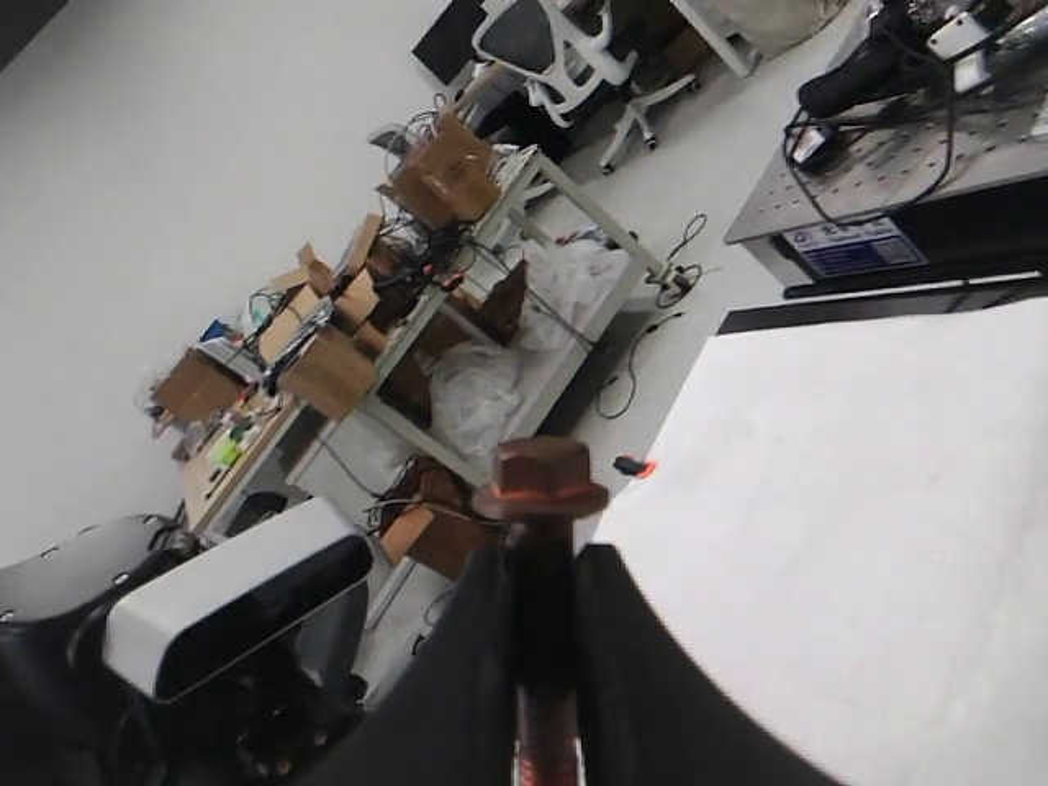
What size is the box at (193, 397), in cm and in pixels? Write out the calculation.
Physical span ≈ 25.4 cm
Edge pixels: (178, 416), (220, 366)
Apparent span = sqrt((220 - 178)^2 + (416 - 366)^2) = 65 px
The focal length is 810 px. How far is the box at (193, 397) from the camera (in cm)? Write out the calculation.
Distance = focal length * physical span / apparent span = 810 * 25.4 / 65 = 316.5 cm
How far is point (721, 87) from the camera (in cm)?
350.3
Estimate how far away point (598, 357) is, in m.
2.819
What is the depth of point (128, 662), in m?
0.178
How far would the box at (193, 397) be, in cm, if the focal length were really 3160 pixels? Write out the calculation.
Distance = focal length * physical span / apparent span = 3160 * 25.4 / 65 = 1234.8 cm
